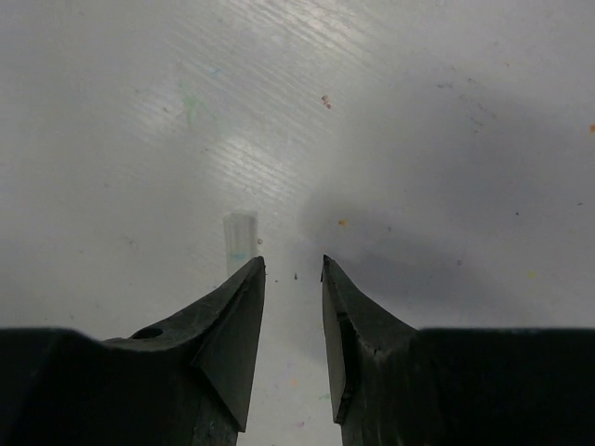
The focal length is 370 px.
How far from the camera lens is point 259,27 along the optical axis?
15.3 cm

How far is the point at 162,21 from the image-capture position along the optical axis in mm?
160

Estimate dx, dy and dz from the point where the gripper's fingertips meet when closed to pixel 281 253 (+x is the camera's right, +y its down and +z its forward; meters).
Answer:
(-0.007, -0.002, 0.038)

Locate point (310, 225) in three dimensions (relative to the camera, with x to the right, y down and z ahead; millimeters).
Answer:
(3, 2, 179)

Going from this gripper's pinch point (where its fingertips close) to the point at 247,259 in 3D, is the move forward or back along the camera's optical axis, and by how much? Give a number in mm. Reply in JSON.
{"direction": "forward", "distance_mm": 43}

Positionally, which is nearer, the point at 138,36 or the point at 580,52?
the point at 580,52

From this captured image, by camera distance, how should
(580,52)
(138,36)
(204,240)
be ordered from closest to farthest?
(580,52) < (138,36) < (204,240)

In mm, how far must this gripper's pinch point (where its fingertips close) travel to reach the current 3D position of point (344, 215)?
40

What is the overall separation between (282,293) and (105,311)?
11.7 cm

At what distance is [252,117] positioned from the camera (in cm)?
16.7

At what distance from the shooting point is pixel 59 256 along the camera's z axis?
0.712 feet

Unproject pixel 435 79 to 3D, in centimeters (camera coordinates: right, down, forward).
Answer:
(5.3, -5.7, 14.7)

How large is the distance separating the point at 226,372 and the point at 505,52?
0.148 meters

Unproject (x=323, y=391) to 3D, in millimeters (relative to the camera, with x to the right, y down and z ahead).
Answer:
(11, 99, 211)

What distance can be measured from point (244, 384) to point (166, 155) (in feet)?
0.401

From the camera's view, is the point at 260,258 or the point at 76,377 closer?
the point at 76,377

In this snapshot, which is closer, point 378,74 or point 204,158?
point 378,74

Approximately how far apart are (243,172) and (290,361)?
111 millimetres

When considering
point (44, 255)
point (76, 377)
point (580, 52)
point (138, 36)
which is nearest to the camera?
point (76, 377)

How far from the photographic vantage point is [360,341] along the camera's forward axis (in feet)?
0.227

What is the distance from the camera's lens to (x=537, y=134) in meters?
0.146

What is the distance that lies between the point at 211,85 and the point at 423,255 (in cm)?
12.5

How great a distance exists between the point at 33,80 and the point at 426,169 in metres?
0.197

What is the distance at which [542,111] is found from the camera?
0.143 metres

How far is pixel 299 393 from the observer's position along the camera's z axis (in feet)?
0.706

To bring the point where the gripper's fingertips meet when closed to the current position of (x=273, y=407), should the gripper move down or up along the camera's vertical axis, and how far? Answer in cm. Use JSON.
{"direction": "down", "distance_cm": 9.6}

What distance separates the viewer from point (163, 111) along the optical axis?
174 millimetres
